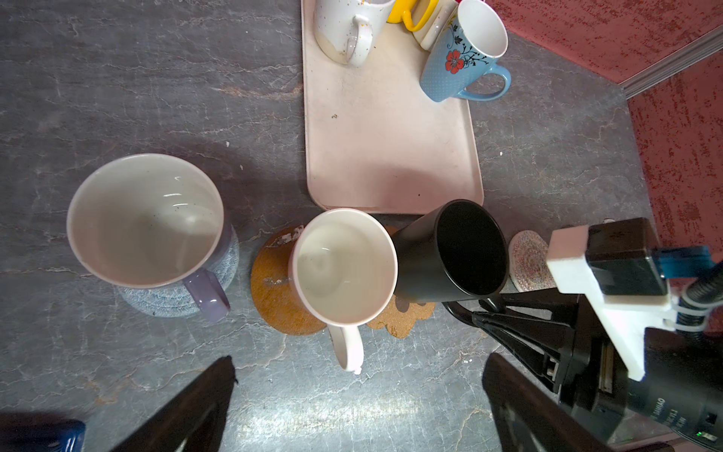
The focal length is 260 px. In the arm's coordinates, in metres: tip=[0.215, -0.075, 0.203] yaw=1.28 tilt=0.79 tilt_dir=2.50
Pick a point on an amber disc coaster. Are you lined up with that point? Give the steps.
Amber disc coaster: at (274, 297)
Where the gripper would land, going straight down: (296, 323)
Error right in the picture ≈ -0.024 m
Error up in the picture ≈ 0.025 m
Picture right, in the arm's axes = (cos(yaw), sin(yaw)) = (cos(1.28), sin(1.28)) = (0.287, 0.958)
Picture up, in the arm's axes = (-sin(yaw), cos(yaw)) = (-0.958, 0.287)
Move = error right × picture right + error up × picture up = -0.024 × (0.287, 0.958) + 0.025 × (-0.958, 0.287) = (-0.031, -0.016) m
Target = tip + move = (0.215, -0.075) + (-0.031, -0.016) = (0.184, -0.091) m
Distance to move = √((-0.031)² + (-0.016)²) = 0.035 m
Lined up (within 0.02 m)? 0.035 ≥ 0.02, so no
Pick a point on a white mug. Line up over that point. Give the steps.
White mug: at (344, 270)
Where the gripper would land, going straight down: (296, 323)
Error right in the picture ≈ 0.045 m
Error up in the picture ≈ 0.051 m
Picture right, in the arm's axes = (cos(yaw), sin(yaw)) = (cos(1.28), sin(1.28)) = (0.287, 0.958)
Picture up, in the arm's axes = (-sin(yaw), cos(yaw)) = (-0.958, 0.287)
Move = error right × picture right + error up × picture up = 0.045 × (0.287, 0.958) + 0.051 × (-0.958, 0.287) = (-0.036, 0.058) m
Target = tip + move = (0.215, -0.075) + (-0.036, 0.058) = (0.179, -0.017) m
Distance to move = √((-0.036)² + 0.058²) = 0.068 m
Lined up already (within 0.02 m)? 0.068 ≥ 0.02, so no
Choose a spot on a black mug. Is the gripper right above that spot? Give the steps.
Black mug: at (461, 247)
Where the gripper would land, going straight down: (296, 323)
Error right in the picture ≈ 0.159 m
Error up in the picture ≈ 0.073 m
Picture right, in the arm's axes = (cos(yaw), sin(yaw)) = (cos(1.28), sin(1.28)) = (0.287, 0.958)
Picture up, in the arm's axes = (-sin(yaw), cos(yaw)) = (-0.958, 0.287)
Move = error right × picture right + error up × picture up = 0.159 × (0.287, 0.958) + 0.073 × (-0.958, 0.287) = (-0.024, 0.173) m
Target = tip + move = (0.215, -0.075) + (-0.024, 0.173) = (0.191, 0.098) m
Distance to move = √((-0.024)² + 0.173²) = 0.175 m
Lined up (within 0.02 m)? 0.175 ≥ 0.02, so no
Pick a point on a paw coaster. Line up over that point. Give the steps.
Paw coaster: at (406, 319)
Where the gripper would land, going straight down: (296, 323)
Error right in the picture ≈ 0.131 m
Error up in the picture ≈ 0.001 m
Picture right, in the arm's axes = (cos(yaw), sin(yaw)) = (cos(1.28), sin(1.28)) = (0.287, 0.958)
Picture up, in the arm's axes = (-sin(yaw), cos(yaw)) = (-0.958, 0.287)
Move = error right × picture right + error up × picture up = 0.131 × (0.287, 0.958) + 0.001 × (-0.958, 0.287) = (0.037, 0.126) m
Target = tip + move = (0.215, -0.075) + (0.037, 0.126) = (0.252, 0.051) m
Distance to move = √(0.037² + 0.126²) = 0.131 m
Lined up already (within 0.02 m)? 0.131 ≥ 0.02, so no
